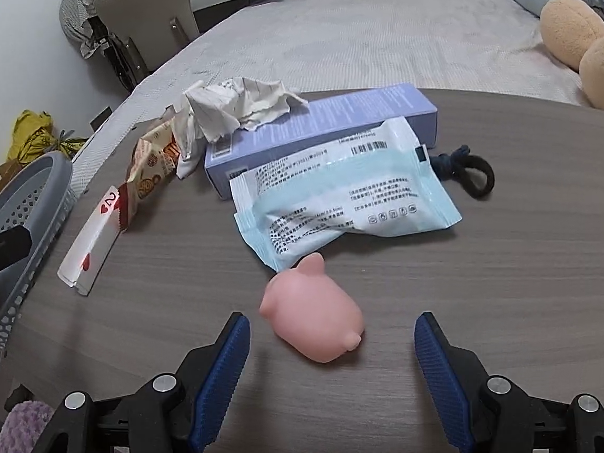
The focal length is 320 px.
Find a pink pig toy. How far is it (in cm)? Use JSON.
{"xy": [317, 316], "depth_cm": 12.2}
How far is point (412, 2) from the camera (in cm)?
86.7
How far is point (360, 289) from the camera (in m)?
0.154
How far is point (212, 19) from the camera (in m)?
1.169
